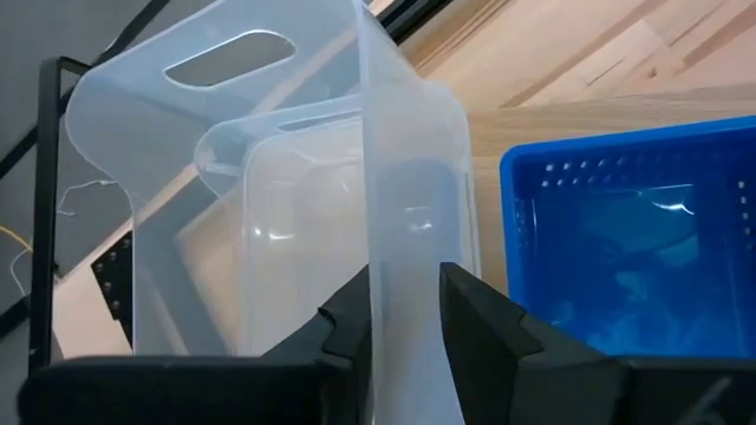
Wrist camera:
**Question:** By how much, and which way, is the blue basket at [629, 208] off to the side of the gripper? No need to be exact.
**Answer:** 12 centimeters to the right

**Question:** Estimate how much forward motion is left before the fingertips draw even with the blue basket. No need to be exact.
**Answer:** 10 centimeters

